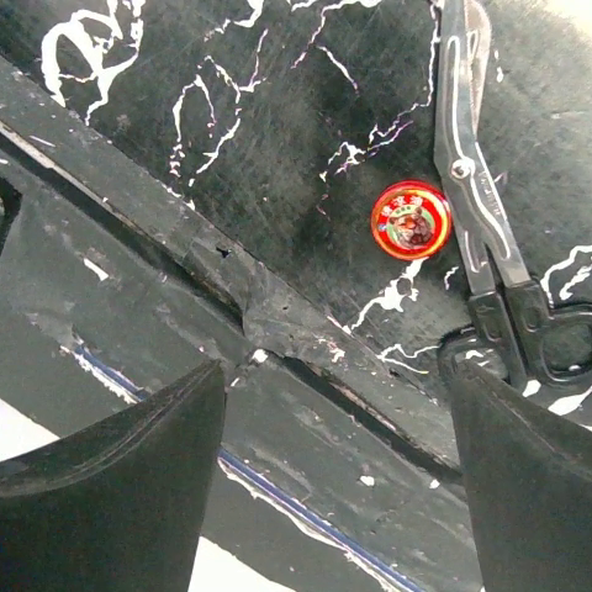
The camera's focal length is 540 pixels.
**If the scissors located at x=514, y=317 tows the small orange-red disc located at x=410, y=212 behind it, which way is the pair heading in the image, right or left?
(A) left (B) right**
B

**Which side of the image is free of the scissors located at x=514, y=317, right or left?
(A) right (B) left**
B

